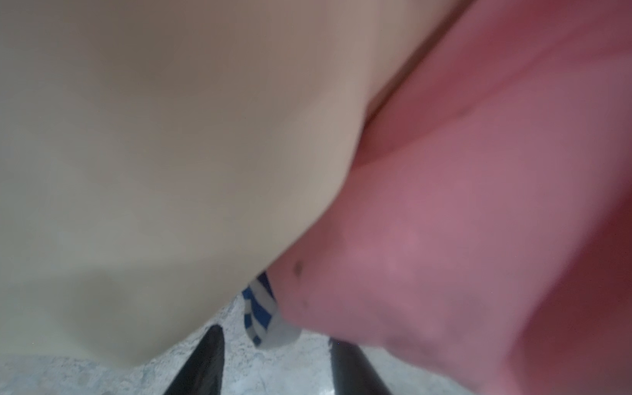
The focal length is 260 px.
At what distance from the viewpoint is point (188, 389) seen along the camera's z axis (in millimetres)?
66

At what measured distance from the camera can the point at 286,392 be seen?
132 millimetres

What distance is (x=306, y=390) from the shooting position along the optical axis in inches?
5.30

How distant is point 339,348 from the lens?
3.14 inches

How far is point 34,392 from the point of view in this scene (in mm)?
104

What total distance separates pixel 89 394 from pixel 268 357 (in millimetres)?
85

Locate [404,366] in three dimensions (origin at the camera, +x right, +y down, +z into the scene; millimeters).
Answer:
(45, 84, 147)

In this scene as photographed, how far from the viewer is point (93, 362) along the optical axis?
0.110m

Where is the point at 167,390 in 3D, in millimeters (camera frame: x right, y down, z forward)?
(-39, 48, 64)

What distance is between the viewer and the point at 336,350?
80 mm

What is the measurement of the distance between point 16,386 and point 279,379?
12.2cm

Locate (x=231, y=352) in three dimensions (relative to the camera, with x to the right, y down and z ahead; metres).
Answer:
(-0.043, 0.072, 0.126)

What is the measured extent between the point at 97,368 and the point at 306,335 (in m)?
0.101

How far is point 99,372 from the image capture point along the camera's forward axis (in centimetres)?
11.1

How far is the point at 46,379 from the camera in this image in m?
0.105
